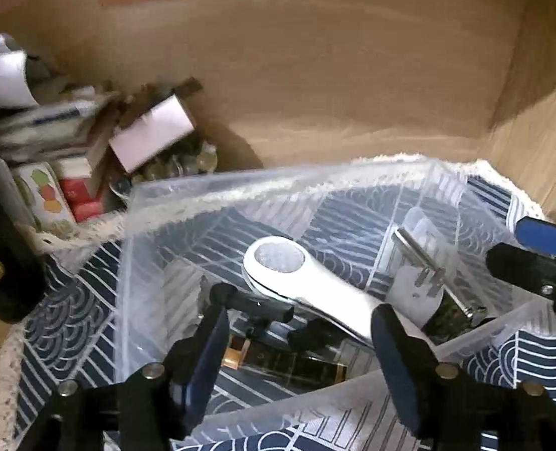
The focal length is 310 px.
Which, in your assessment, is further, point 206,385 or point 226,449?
point 226,449

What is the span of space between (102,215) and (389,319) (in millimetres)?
240

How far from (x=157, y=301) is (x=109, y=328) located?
0.04 metres

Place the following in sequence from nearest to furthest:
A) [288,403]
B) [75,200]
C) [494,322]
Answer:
[288,403] → [494,322] → [75,200]

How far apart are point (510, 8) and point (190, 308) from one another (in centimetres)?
52.5

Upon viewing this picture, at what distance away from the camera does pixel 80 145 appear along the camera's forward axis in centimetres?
19.6

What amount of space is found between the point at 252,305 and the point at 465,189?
0.622ft

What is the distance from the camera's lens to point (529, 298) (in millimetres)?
162

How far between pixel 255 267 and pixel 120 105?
190 millimetres

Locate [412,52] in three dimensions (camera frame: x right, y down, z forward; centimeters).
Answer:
(15.5, -20.8, 29.8)

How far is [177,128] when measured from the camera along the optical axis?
0.793ft

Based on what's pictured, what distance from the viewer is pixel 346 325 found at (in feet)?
0.60

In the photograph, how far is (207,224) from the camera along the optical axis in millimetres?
267

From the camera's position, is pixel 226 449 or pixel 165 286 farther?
pixel 165 286

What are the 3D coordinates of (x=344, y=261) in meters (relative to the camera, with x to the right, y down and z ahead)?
(0.056, 0.030, 0.254)

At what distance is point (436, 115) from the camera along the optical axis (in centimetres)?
36.4

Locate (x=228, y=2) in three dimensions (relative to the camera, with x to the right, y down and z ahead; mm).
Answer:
(-51, -212, 235)

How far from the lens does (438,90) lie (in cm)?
33.8

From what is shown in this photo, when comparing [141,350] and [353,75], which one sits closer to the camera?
[141,350]

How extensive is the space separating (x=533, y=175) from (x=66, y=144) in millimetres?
528

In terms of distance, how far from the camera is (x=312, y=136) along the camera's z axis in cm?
35.6

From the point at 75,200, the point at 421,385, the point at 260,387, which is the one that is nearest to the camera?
the point at 421,385

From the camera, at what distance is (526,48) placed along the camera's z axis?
0.27 metres
